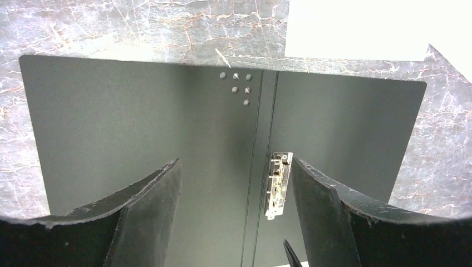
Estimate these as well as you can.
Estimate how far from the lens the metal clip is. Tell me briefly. Depth: 34.0 centimeters.
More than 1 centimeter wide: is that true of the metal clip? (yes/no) yes
